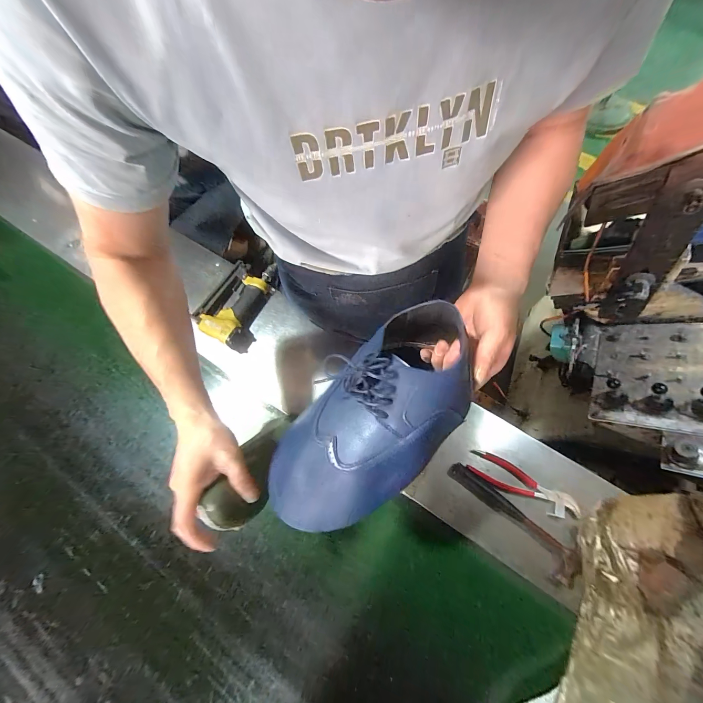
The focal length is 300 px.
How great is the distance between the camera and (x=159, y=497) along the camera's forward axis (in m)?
0.577

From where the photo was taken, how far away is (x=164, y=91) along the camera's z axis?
181 millimetres

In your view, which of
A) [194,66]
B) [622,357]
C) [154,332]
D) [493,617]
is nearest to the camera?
[194,66]

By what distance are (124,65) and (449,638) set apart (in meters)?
0.908

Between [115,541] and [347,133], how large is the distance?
0.753 meters

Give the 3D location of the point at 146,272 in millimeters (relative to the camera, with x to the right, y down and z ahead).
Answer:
(-235, -91, 340)

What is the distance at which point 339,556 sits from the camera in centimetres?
54.9

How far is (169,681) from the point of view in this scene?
48.9 cm

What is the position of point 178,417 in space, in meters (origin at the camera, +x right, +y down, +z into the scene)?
(-0.199, 0.076, 0.341)

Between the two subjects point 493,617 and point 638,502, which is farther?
point 493,617

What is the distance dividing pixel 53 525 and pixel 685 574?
3.193ft

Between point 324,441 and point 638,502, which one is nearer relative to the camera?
point 638,502

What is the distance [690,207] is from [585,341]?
14.80 inches

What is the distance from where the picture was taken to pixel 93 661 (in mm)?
500

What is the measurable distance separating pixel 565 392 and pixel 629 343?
243 millimetres

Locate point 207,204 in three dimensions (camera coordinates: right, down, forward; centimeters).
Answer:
(-40.8, -41.7, 84.1)

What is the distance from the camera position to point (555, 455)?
579 mm

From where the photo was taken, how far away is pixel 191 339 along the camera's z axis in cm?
39.0

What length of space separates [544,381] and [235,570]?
0.996 meters

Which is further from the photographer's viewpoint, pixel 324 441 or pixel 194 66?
pixel 324 441

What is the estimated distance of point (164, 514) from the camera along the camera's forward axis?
57.1cm

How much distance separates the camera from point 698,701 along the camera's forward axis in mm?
122

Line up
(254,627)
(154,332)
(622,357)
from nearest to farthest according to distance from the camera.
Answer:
(154,332), (254,627), (622,357)
